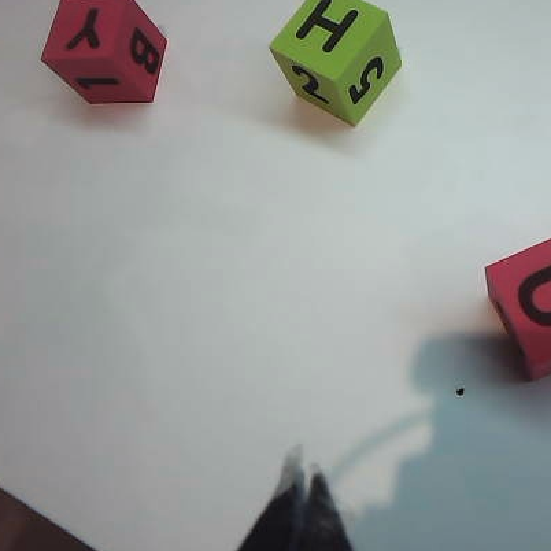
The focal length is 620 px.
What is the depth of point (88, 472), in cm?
34.6
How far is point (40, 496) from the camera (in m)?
0.348
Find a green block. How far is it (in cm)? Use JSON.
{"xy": [335, 51], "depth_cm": 34.5}
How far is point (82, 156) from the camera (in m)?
0.424
